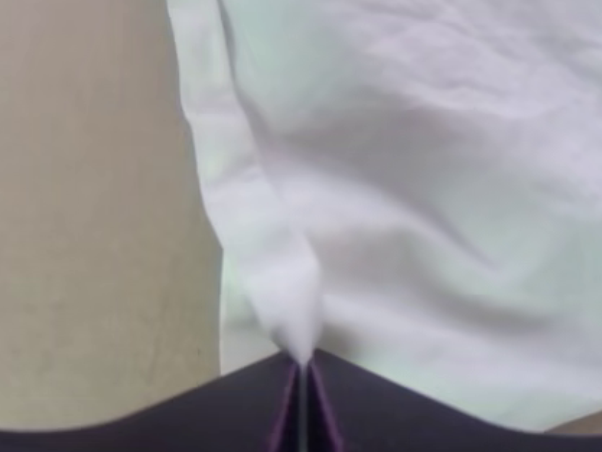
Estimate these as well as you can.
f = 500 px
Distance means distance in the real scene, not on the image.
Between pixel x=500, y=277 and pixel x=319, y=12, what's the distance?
10.5 centimeters
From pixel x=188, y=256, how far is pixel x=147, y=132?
4.0 centimeters
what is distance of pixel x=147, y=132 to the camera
14.6 centimeters
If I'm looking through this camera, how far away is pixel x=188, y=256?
14.3 centimeters
